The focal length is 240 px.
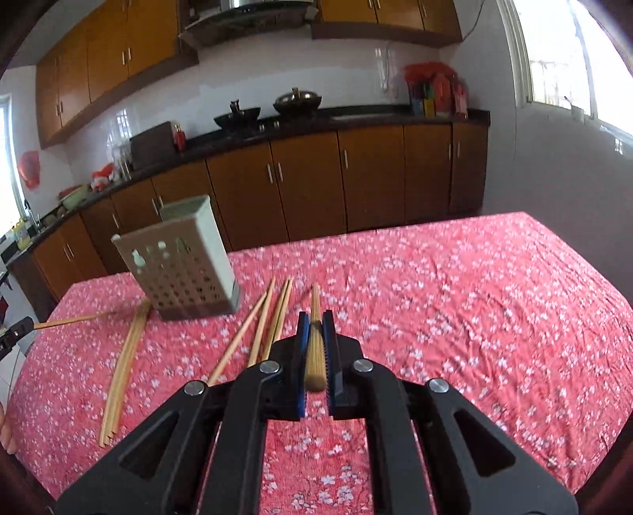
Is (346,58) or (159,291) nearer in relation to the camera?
(159,291)

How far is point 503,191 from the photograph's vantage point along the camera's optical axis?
133.0 centimetres

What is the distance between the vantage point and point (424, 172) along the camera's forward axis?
4.610 feet

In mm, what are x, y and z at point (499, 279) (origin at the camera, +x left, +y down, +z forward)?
(-264, 31, 278)

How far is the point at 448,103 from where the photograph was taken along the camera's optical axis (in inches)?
51.69

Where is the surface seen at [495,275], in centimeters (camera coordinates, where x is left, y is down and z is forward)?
(-26.1, 2.7, 28.5)

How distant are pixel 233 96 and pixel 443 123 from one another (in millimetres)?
1473

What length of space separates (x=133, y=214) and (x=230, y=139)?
0.80 meters

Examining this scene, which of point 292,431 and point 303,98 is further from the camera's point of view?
point 303,98

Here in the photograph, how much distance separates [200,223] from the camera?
22.8cm

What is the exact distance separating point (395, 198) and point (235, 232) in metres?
1.03

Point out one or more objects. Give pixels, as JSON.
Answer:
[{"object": "window", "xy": [573, 59]}, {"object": "range hood", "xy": [244, 16]}]

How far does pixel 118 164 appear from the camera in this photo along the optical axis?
1.41 m

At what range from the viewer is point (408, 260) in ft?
1.14

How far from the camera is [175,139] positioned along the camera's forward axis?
58.70 inches

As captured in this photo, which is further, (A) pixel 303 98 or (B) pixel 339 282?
(A) pixel 303 98

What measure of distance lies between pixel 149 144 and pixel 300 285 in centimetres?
192.3

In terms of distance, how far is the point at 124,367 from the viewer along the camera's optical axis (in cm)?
21.9
